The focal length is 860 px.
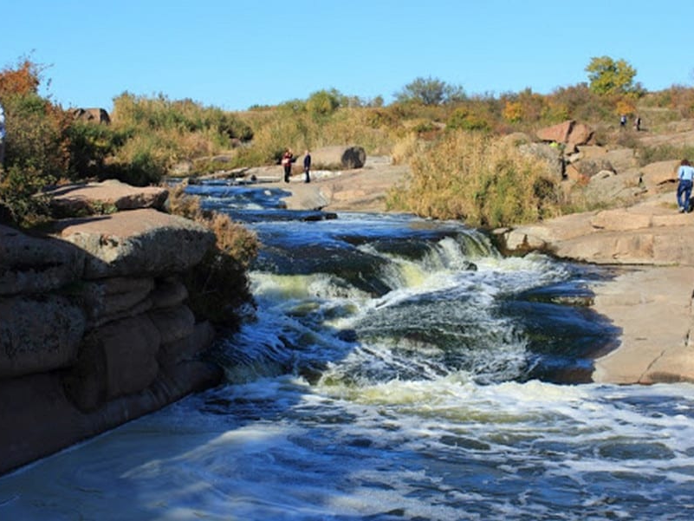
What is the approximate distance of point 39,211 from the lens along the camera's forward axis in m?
8.49

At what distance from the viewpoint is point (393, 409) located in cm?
861

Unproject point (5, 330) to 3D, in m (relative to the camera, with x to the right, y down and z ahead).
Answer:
(-2.74, 0.56, 6.95)

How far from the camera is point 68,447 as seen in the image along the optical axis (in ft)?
23.7

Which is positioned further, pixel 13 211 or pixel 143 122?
pixel 143 122

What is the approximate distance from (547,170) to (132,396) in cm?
1631

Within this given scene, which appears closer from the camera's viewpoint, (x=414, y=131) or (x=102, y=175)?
(x=102, y=175)

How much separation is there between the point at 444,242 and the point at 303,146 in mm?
18790

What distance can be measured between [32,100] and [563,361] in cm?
1036

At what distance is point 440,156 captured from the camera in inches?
896

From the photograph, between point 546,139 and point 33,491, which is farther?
point 546,139

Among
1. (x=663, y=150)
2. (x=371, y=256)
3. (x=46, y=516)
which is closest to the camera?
(x=46, y=516)

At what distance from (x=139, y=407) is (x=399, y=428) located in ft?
8.18

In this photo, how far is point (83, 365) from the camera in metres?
7.70

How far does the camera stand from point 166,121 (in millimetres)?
37066

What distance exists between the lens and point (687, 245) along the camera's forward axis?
16110mm

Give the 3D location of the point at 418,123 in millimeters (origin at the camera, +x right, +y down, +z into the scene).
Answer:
(3406, -6481, 40566)

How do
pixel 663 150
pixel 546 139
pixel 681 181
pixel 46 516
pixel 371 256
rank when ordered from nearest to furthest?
pixel 46 516, pixel 371 256, pixel 681 181, pixel 663 150, pixel 546 139

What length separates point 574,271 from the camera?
51.0ft

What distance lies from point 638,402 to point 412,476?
3.41 m

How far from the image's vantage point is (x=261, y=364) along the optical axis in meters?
9.93

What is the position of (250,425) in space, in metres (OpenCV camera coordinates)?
(-0.90, 1.54, 8.03)

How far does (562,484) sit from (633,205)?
16.3 m
